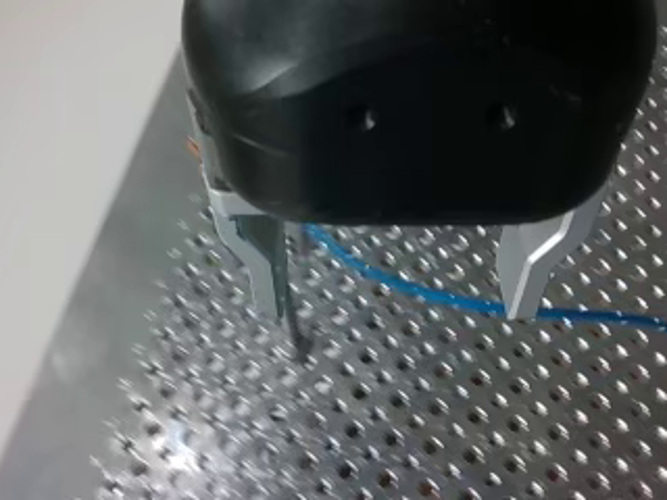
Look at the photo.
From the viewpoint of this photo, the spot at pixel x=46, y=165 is 41.5 cm away.
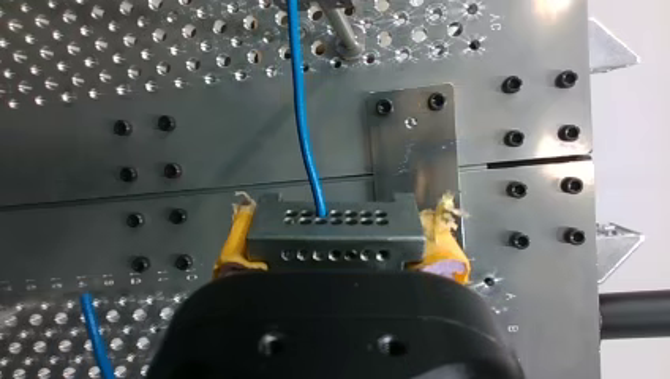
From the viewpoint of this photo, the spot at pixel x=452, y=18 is 28.2 cm away.
